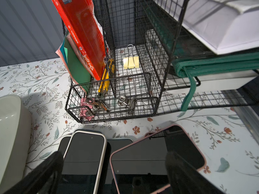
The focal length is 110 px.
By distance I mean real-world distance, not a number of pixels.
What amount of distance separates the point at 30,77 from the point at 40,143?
0.299m

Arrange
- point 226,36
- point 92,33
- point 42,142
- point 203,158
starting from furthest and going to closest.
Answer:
1. point 92,33
2. point 42,142
3. point 203,158
4. point 226,36

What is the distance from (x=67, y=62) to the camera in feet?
0.733

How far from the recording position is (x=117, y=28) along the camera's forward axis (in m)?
0.401

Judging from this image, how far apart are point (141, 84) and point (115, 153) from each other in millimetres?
186

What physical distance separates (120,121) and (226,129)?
21.7 cm

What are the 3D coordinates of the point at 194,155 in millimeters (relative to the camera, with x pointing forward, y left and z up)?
(214, -115, -97)

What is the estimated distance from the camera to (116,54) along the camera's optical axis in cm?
41.9

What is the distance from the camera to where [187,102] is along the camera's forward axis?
20.9 cm

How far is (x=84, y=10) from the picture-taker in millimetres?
272

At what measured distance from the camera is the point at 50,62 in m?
0.434

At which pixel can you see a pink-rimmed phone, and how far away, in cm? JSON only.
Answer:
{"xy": [141, 161], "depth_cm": 21.3}

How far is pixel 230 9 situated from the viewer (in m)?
0.126

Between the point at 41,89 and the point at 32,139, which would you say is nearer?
the point at 32,139

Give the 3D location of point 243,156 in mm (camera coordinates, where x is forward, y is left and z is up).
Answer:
(221, -197, -96)

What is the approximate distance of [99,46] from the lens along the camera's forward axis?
1.088 feet

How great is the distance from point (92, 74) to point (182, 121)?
257mm

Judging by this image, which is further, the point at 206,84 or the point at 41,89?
the point at 41,89
